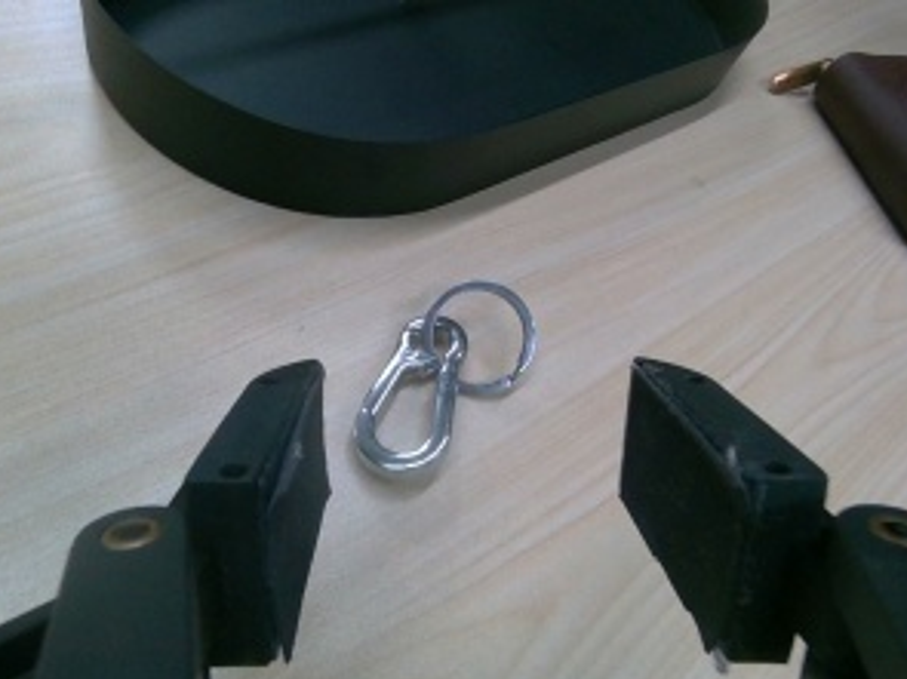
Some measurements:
- the carabiner at pixel (x=413, y=364) grasp width: 20 mm.
- the carabiner at pixel (x=413, y=364) depth from viewpoint: 176 mm.
